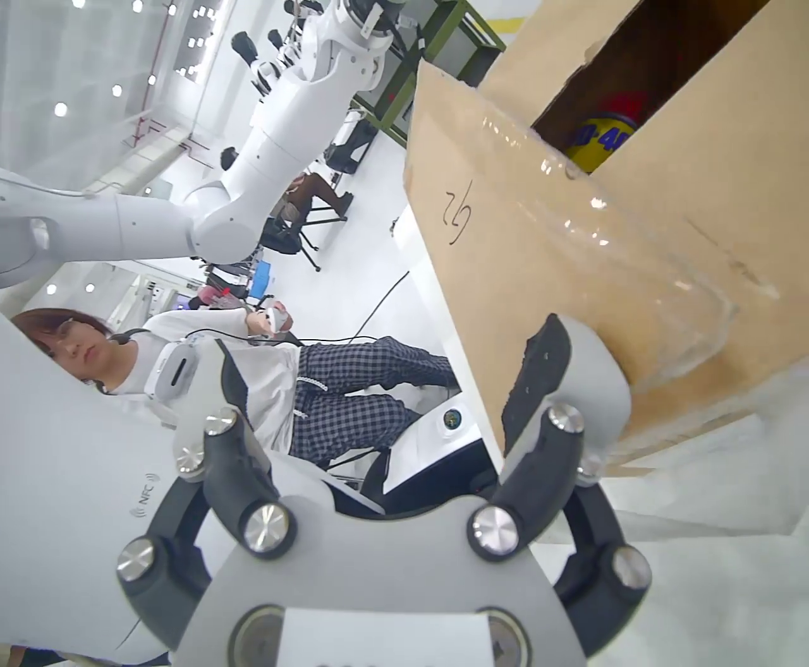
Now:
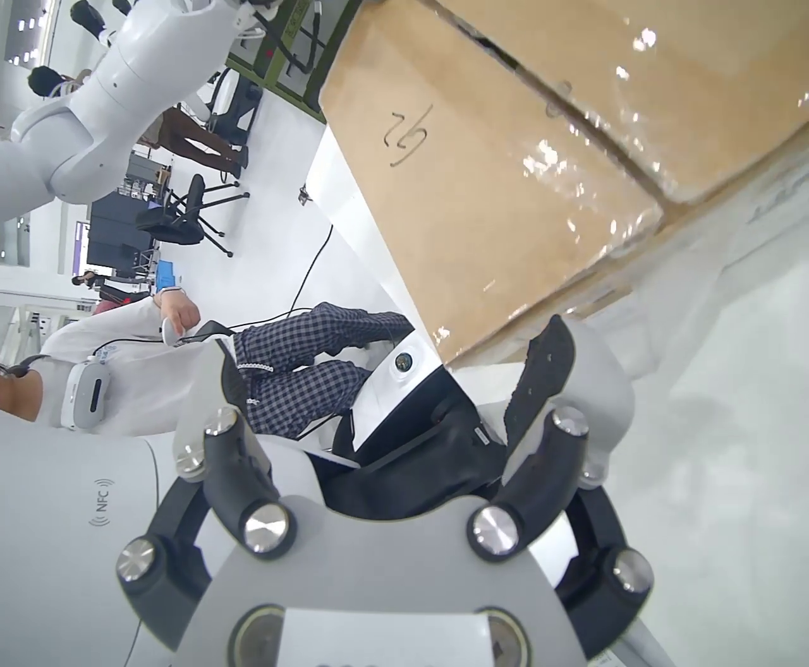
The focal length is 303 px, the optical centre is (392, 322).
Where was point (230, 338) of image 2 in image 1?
[298, 350]
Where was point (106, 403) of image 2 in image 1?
[185, 381]
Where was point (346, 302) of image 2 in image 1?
[409, 341]
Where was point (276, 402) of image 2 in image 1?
[322, 421]
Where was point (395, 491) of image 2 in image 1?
hidden
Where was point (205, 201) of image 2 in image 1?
[308, 219]
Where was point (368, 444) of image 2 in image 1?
[400, 491]
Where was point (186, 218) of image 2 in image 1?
[289, 231]
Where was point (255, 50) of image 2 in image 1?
[379, 94]
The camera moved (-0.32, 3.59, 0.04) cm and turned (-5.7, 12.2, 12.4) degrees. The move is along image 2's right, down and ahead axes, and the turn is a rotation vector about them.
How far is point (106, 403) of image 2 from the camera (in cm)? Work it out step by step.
In image 1: (185, 381)
Lens distortion: too large to triangulate
Depth by eye ≈ 66.9 cm
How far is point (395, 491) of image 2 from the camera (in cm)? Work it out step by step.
In image 1: hidden, so can't triangulate
Depth by eye ≈ 66.4 cm
